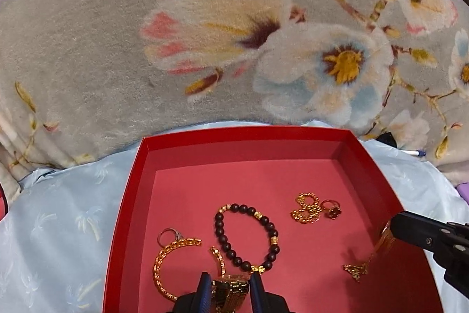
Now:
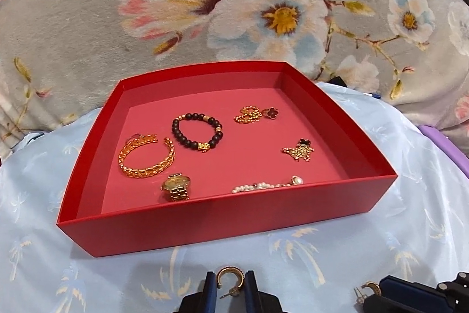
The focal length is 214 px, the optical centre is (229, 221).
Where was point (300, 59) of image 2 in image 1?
[355, 113]
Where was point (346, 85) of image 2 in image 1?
[396, 142]
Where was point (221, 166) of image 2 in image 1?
hidden
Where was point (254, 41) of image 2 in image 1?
[309, 89]
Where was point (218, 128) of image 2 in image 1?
[274, 239]
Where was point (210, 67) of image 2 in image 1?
[259, 131]
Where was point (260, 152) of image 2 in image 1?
[320, 279]
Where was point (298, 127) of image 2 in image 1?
[359, 232]
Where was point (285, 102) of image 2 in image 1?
[344, 185]
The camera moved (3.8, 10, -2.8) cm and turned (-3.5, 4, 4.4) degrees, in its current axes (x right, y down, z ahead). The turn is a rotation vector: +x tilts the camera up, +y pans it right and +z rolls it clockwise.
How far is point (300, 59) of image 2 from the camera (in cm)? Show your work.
In image 1: (355, 113)
Lens distortion: too large to triangulate
Depth by eye ≈ 30.8 cm
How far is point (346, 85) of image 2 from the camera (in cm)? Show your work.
In image 1: (396, 142)
Lens distortion: too large to triangulate
Depth by eye ≈ 34.6 cm
